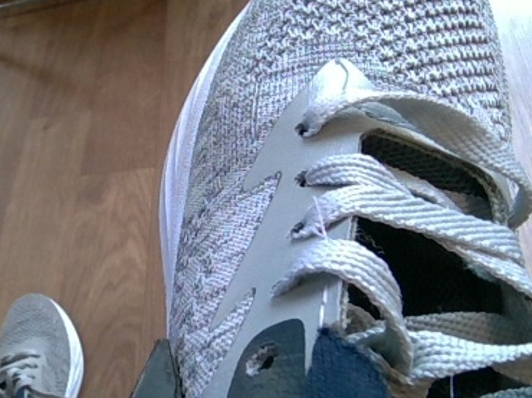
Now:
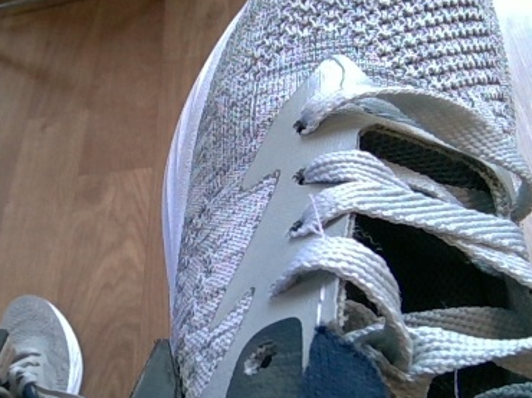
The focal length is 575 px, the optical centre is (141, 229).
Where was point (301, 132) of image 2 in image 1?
[303, 135]
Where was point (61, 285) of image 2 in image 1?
[63, 285]
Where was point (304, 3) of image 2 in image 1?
[306, 6]
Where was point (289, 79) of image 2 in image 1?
[291, 82]
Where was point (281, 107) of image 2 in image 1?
[283, 109]
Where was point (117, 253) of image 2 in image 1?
[119, 253]
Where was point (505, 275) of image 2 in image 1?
moved
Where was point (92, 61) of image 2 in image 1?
[95, 61]
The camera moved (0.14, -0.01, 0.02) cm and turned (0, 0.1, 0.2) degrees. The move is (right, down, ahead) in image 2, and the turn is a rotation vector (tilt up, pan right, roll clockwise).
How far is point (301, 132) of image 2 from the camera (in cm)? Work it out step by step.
In image 1: (303, 135)
Lens distortion: small
Corrected for the turn = (303, 135) rotated by (0, -0.1, -0.2) degrees = (302, 134)
Disparity in y = 134 - 132 = 2 px, too small to triangulate
Depth: about 10.6 cm
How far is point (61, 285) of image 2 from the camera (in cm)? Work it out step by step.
In image 1: (63, 285)
Lens distortion: small
Corrected for the turn = (63, 285) rotated by (0, -0.1, -0.2) degrees = (62, 285)
Disparity in x = 62 - 61 = 1 px, too small to triangulate
Depth: about 70.6 cm
